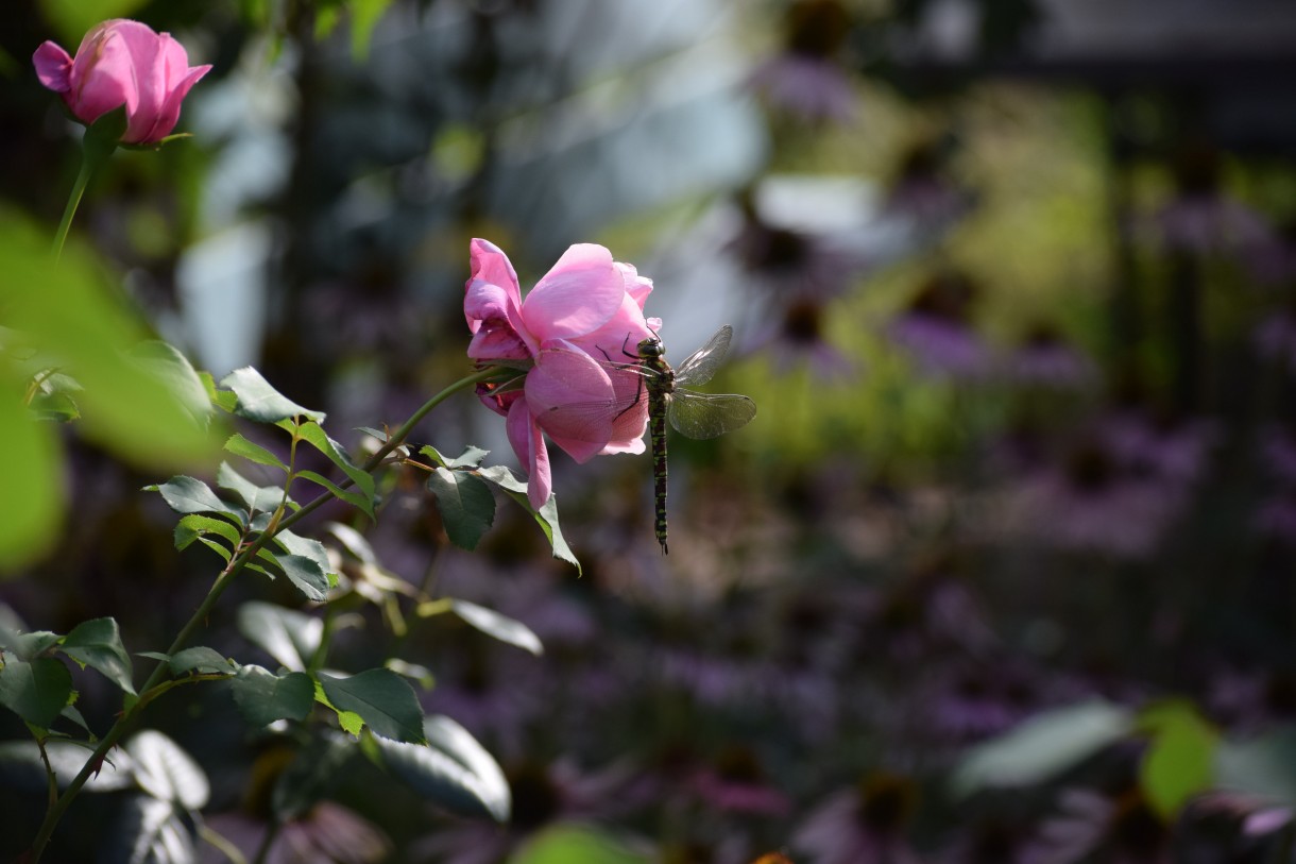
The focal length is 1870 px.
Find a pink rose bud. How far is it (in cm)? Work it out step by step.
Pixel: (122, 78)
Opposite edges: (31, 58), (188, 89)
Size in the image = √((188 - 31)² + (89 - 58)²) = 160 px
Real size ≈ 4.7 cm
Distance from the camera = focal length · real size / size in the image = 1870 · 4.7 / 160 = 54.9 cm
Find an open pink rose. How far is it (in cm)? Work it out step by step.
Pixel: (560, 354)
Opposite edges: (545, 274), (583, 460)
Size in the image = √((583 - 545)² + (460 - 274)²) = 190 px
Real size ≈ 5.6 cm
Distance from the camera = focal length · real size / size in the image = 1870 · 5.6 / 190 = 55.1 cm
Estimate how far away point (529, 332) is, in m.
0.553
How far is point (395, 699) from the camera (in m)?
0.540
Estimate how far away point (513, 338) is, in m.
0.555
